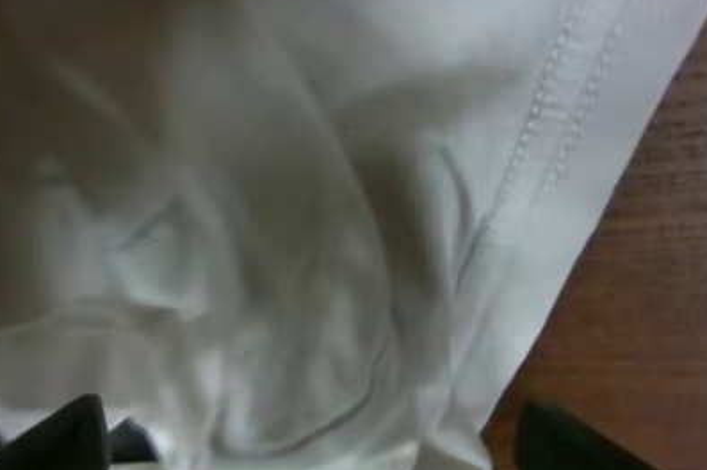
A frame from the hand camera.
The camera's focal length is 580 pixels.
The arm's lateral step to align the jaws with the pale denim garment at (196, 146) is 23mm to the left.
The axial distance from the jaws to the pale denim garment is 26mm.
The gripper, to aim squarely at the pale denim garment, must move in the image up.
